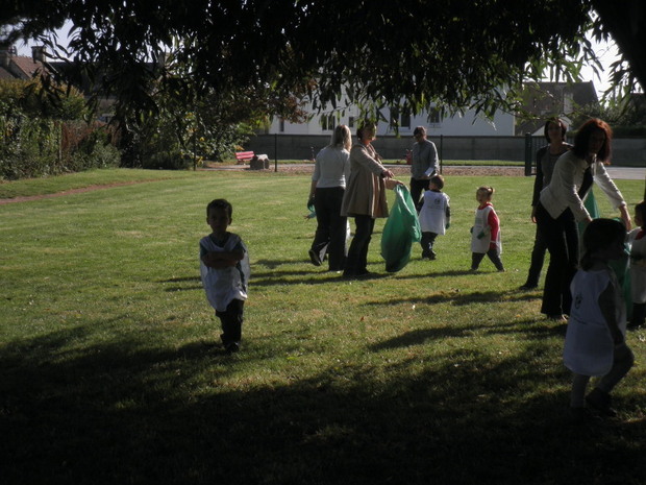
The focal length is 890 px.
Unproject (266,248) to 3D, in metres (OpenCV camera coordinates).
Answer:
(-0.85, 0.09, 13.37)

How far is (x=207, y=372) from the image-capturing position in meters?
6.12

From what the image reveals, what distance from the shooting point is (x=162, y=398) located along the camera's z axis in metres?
5.53

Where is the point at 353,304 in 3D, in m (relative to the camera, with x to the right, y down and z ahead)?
(0.30, 0.60, 8.71)

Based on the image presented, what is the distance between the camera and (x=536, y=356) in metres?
6.42

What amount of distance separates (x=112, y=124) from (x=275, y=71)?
1635mm

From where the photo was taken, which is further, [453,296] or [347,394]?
[453,296]

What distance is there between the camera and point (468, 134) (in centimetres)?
6437

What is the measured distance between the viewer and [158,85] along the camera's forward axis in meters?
6.75

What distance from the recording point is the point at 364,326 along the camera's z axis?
24.9 feet

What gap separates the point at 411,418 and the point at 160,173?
3056 centimetres

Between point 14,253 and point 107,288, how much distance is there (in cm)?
376

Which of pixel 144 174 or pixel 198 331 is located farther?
pixel 144 174

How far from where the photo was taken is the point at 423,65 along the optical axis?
719 centimetres

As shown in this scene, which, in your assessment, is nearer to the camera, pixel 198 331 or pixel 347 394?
pixel 347 394

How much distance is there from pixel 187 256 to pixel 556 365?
7494 millimetres

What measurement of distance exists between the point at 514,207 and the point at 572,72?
13044 millimetres

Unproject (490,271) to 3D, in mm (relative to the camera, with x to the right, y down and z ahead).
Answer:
(2040, 356, 10835)

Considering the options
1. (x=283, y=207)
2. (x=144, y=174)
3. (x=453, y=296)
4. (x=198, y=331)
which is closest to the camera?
(x=198, y=331)

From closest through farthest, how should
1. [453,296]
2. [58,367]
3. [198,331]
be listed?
[58,367], [198,331], [453,296]

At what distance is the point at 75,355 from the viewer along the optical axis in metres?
6.74

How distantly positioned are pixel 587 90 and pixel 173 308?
62862 mm

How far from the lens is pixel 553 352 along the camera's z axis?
6.55 meters
